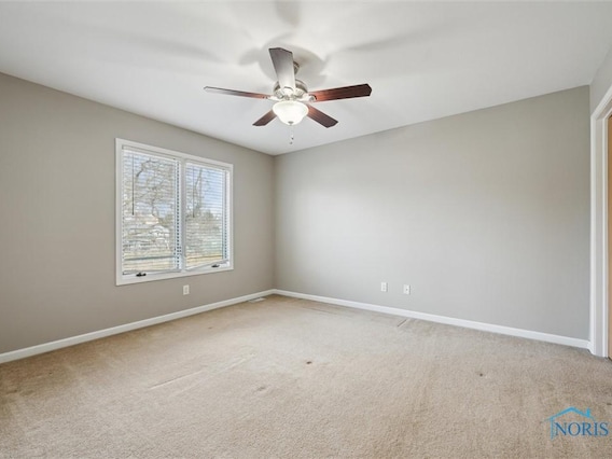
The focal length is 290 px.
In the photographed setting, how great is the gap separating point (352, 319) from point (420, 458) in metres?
2.33

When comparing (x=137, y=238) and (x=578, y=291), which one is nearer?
(x=578, y=291)

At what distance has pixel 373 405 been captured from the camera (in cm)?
195

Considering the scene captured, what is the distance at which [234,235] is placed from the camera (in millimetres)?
4760

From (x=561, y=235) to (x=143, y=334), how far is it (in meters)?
4.63

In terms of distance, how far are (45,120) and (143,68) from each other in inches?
48.8

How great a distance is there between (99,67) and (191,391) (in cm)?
281

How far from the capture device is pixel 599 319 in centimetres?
258

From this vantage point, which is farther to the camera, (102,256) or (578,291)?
(102,256)

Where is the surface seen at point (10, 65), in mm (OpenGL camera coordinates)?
(-2524, 1407, -2605)

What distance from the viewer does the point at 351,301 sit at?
4435 millimetres

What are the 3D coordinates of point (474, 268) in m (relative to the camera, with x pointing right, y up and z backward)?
(2.02, -0.47, -3.36)

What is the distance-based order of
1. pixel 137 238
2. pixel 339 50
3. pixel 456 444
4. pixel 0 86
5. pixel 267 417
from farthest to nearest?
pixel 137 238
pixel 0 86
pixel 339 50
pixel 267 417
pixel 456 444

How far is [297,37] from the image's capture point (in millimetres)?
2144

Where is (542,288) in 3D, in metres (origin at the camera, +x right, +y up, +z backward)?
(2.51, -0.62, -2.94)

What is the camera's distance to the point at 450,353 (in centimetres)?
270

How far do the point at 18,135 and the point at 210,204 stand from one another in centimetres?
211

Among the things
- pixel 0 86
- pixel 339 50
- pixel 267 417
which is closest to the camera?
pixel 267 417

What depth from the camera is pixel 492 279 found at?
127 inches

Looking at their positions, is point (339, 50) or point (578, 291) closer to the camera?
point (339, 50)

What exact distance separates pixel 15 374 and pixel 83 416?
3.63 ft

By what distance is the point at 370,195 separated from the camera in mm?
4238

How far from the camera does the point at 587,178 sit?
8.85ft
